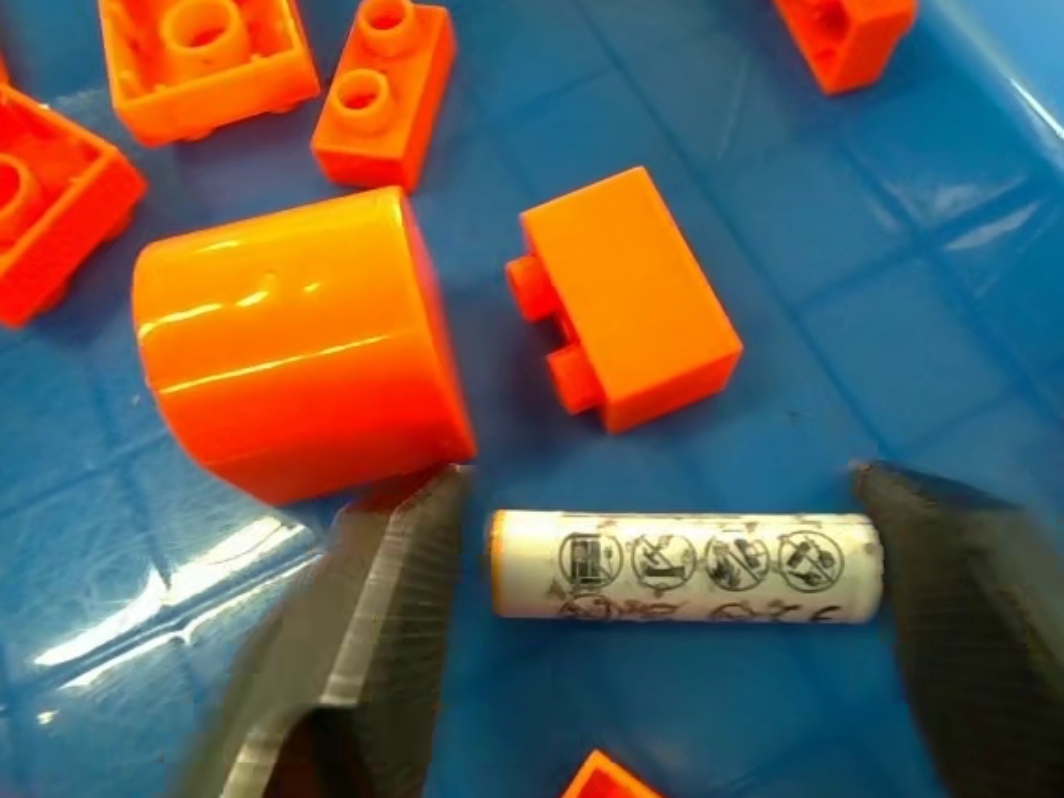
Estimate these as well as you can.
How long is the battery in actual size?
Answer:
about 51 mm
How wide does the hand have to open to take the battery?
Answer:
about 14 mm
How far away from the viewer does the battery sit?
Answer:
about 94 mm
